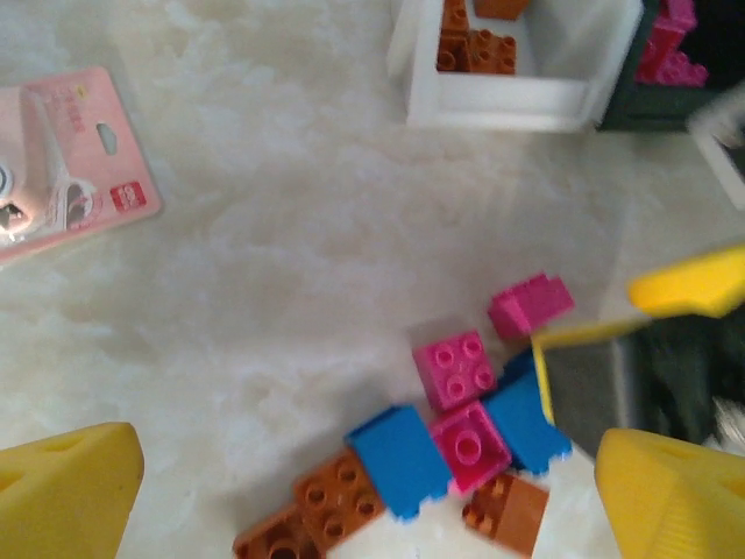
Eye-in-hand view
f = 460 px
**Question:** Which way must the pink-and-white packet move to reach the studs-up pink brick at column 453, row 367, left or right?
**Answer:** right

**Question:** Is the pink-and-white packet sitting left or right of the blue brick at column 397, row 458 in the photo?
**Answer:** left

**Question:** Does the studs-up pink brick at column 453, row 367 measure wider than 6 centimeters?
**Answer:** no

**Question:** With respect to the studs-up pink brick at column 453, row 367, does the pink-and-white packet appear down or up in the frame?
**Answer:** up

**Question:** If the robot picked up the blue brick at column 397, row 458 and carried it over to the pink-and-white packet, would it move up or down in the image?
**Answer:** up

